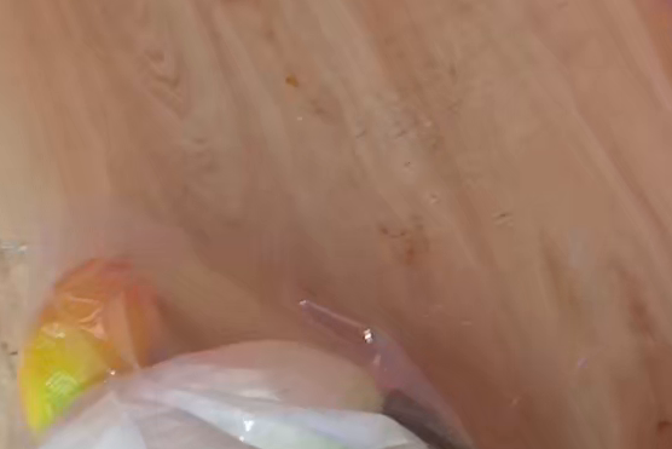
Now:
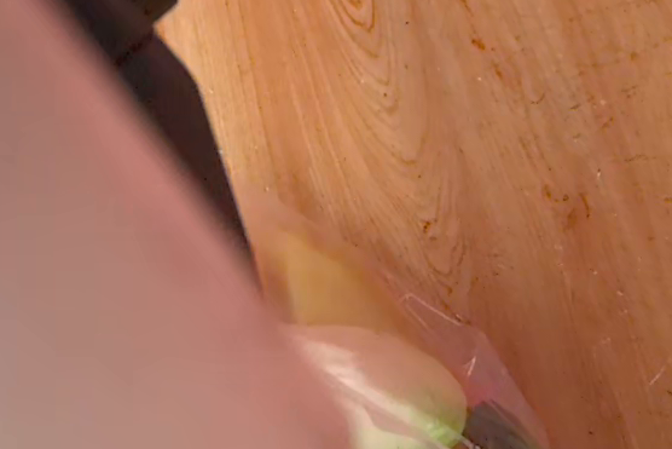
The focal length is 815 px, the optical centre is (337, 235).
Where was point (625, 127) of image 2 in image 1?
[453, 146]
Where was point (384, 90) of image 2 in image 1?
[198, 147]
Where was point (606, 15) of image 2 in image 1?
[420, 31]
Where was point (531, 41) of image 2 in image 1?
[347, 70]
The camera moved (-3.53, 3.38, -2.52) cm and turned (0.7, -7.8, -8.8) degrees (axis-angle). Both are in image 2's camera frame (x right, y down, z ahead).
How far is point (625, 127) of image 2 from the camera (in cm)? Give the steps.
Match in image 1: (453, 146)
Lens distortion: small, but non-square pixels can throw off triangulation
Depth by eye ≈ 48.8 cm
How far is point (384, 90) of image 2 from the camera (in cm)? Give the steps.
Match in image 1: (198, 147)
Lens distortion: small, but non-square pixels can throw off triangulation
Depth by eye ≈ 47.7 cm
